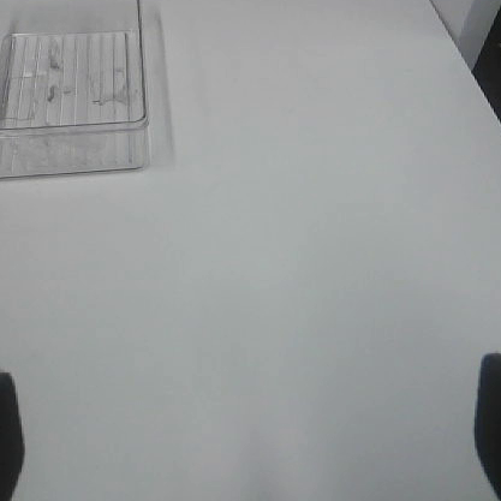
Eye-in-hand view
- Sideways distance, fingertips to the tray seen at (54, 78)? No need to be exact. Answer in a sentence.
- Relative to the jaws, the side-to-side position of the tray seen at (54, 78) is 15 centimeters left.
